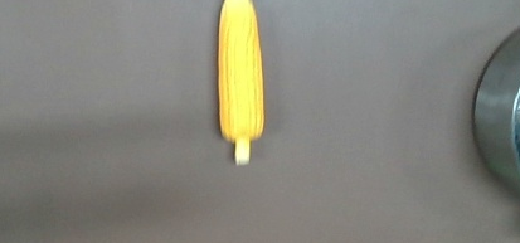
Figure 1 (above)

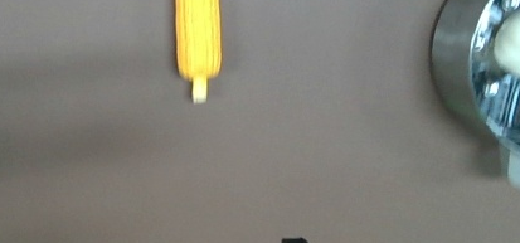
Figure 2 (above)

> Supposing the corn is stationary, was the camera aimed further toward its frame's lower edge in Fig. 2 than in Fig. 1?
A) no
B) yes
B
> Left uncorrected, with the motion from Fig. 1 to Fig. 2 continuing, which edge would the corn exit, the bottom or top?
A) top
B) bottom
A
